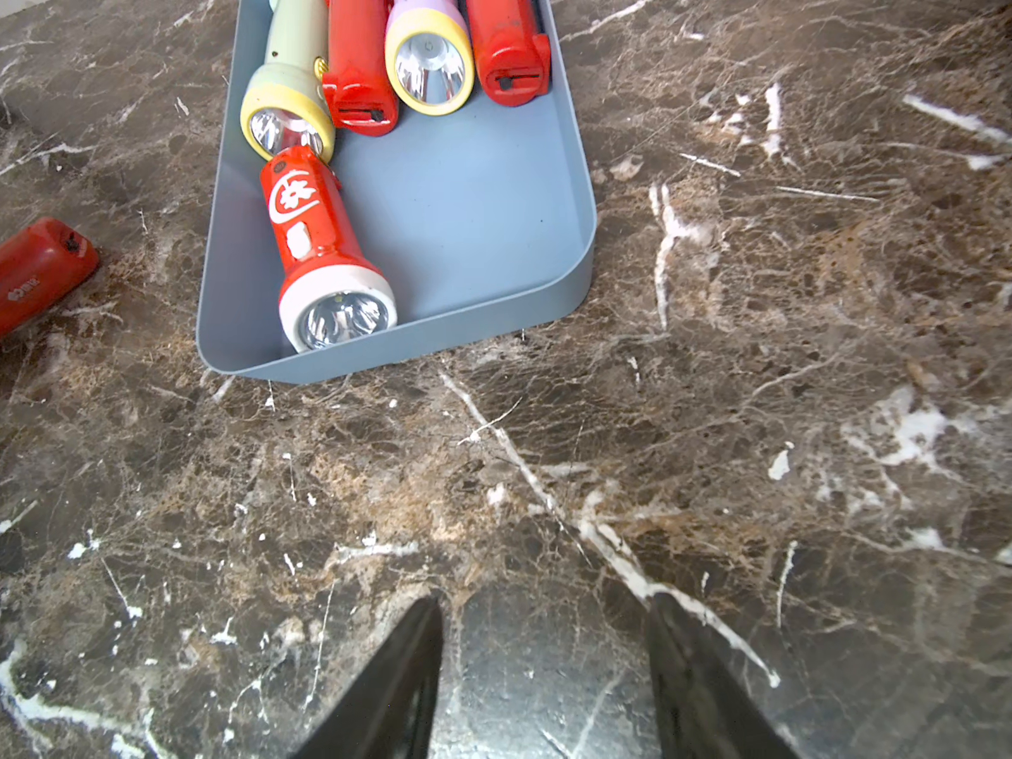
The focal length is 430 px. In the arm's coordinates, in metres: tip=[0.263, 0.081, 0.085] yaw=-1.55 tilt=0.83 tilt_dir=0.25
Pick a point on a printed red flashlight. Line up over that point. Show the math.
Printed red flashlight: at (325, 250)
Where the gripper would land: (591, 585)
Offset right in the picture ~ -0.111 m
Offset up in the picture ~ 0.129 m
Picture right, in the arm's axes = (cos(yaw), sin(yaw)) = (cos(-1.55), sin(-1.55)) = (0.021, -1.000)
Picture up, in the arm's axes = (-sin(yaw), cos(yaw)) = (1.000, 0.021)
Move = offset right * picture right + offset up * picture up = -0.111 * (0.021, -1.000) + 0.129 * (1.000, 0.021) = (0.127, 0.114) m
Goal = tip + move = (0.263, 0.081) + (0.127, 0.114) = (0.390, 0.195) m
Distance to move = sqrt(0.127**2 + 0.114**2) = 0.171 m
Lined up before the move (within 0.02 m)? 0.171 >= 0.02, so no
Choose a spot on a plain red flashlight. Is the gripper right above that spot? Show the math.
Plain red flashlight: at (358, 60)
Where the gripper would land: (591, 585)
Offset right in the picture ~ -0.112 m
Offset up in the picture ~ 0.240 m
Picture right, in the arm's axes = (cos(yaw), sin(yaw)) = (cos(-1.55), sin(-1.55)) = (0.021, -1.000)
Picture up, in the arm's axes = (-sin(yaw), cos(yaw)) = (1.000, 0.021)
Move = offset right * picture right + offset up * picture up = -0.112 * (0.021, -1.000) + 0.240 * (1.000, 0.021) = (0.238, 0.117) m
Goal = tip + move = (0.263, 0.081) + (0.238, 0.117) = (0.501, 0.198) m
Distance to move = sqrt(0.238**2 + 0.117**2) = 0.265 m
Lined up (within 0.02 m)? 0.265 >= 0.02, so no
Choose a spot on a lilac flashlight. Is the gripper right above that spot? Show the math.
Lilac flashlight: at (427, 60)
Where the gripper would land: (591, 585)
Offset right in the picture ~ -0.073 m
Offset up in the picture ~ 0.235 m
Picture right, in the arm's axes = (cos(yaw), sin(yaw)) = (cos(-1.55), sin(-1.55)) = (0.021, -1.000)
Picture up, in the arm's axes = (-sin(yaw), cos(yaw)) = (1.000, 0.021)
Move = offset right * picture right + offset up * picture up = -0.073 * (0.021, -1.000) + 0.235 * (1.000, 0.021) = (0.233, 0.078) m
Goal = tip + move = (0.263, 0.081) + (0.233, 0.078) = (0.496, 0.159) m
Distance to move = sqrt(0.233**2 + 0.078**2) = 0.246 m
Lined up (within 0.02 m)? 0.246 >= 0.02, so no
